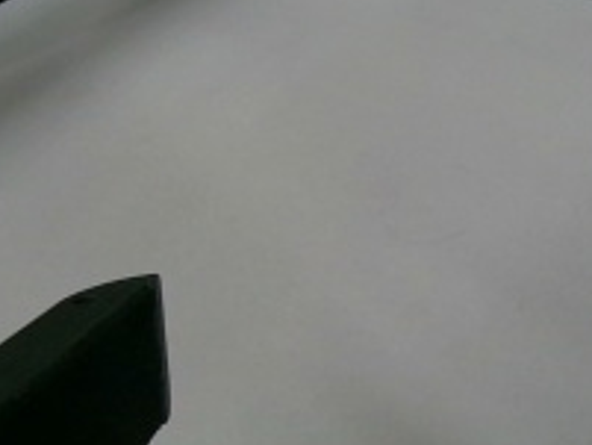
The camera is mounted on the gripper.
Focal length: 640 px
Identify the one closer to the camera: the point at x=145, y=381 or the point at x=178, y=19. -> the point at x=145, y=381
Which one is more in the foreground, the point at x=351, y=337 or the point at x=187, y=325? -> the point at x=351, y=337
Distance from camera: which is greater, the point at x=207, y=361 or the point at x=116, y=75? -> the point at x=116, y=75
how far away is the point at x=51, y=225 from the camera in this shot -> 311 millimetres
